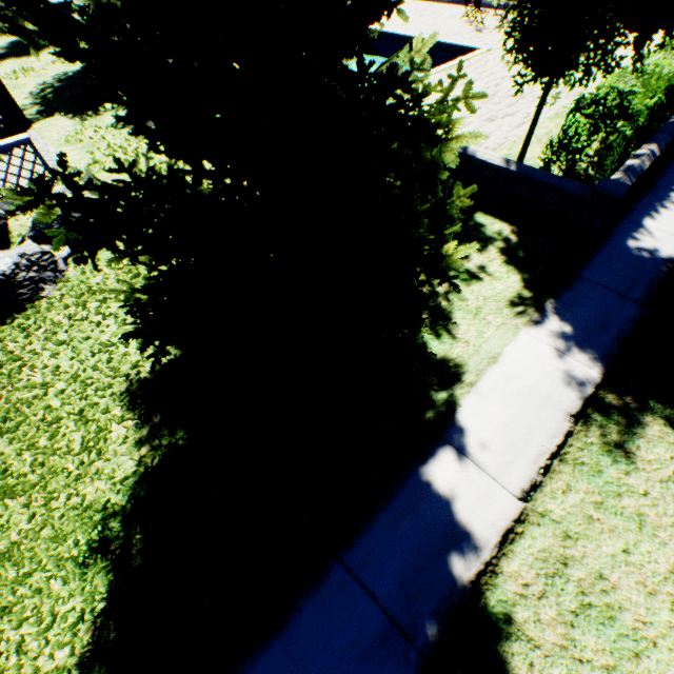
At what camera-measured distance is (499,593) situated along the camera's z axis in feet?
10.5

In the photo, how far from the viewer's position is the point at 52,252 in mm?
6270

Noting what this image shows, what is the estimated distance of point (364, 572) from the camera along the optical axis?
3357 millimetres

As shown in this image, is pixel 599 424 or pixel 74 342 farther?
pixel 74 342

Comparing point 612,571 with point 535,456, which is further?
point 535,456

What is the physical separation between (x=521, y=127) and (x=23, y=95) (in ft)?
58.8

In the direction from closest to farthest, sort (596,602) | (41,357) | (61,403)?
(596,602) < (61,403) < (41,357)

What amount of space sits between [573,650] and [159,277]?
5731mm

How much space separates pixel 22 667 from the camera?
121 inches

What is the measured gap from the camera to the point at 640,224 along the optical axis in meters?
6.58

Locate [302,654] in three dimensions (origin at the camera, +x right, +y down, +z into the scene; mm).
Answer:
(-305, 2834, 3008)

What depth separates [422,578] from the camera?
331cm

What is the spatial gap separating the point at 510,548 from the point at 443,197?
13.3 feet

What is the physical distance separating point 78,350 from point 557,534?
22.5 feet

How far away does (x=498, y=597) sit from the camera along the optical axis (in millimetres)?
3195

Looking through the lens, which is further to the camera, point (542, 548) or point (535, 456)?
point (535, 456)

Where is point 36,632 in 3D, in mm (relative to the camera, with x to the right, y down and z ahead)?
(-2873, 2823, 3221)

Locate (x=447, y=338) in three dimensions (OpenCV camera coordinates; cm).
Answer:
(170, 2, 520)

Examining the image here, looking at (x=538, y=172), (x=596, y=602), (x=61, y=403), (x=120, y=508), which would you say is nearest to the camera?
(x=596, y=602)

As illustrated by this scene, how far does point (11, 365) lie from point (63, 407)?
1415 millimetres

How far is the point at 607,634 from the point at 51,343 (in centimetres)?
783

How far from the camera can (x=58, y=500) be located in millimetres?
3947

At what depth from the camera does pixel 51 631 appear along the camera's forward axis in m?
3.23
